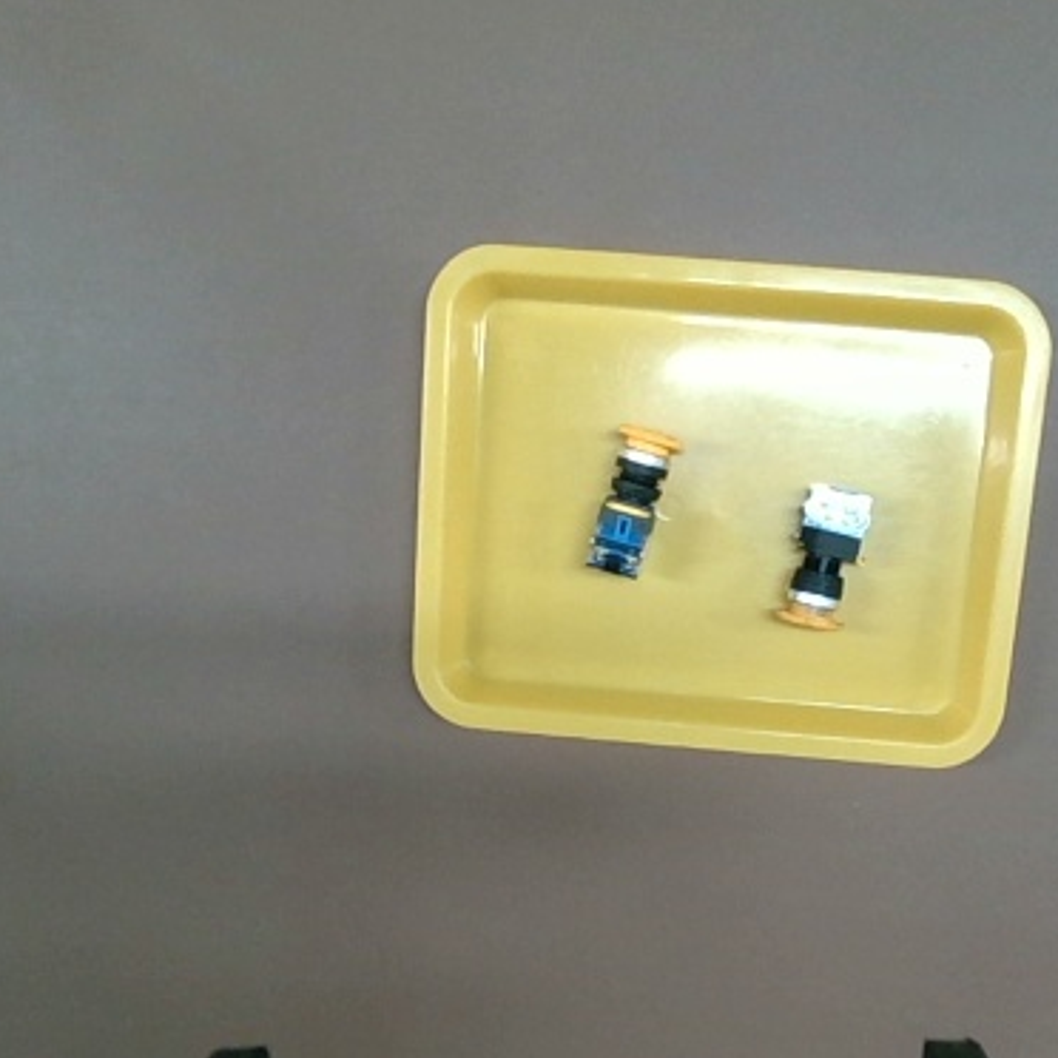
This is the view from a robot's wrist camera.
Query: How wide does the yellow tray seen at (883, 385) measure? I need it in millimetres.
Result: 330mm
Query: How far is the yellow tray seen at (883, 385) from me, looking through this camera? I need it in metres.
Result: 0.610m
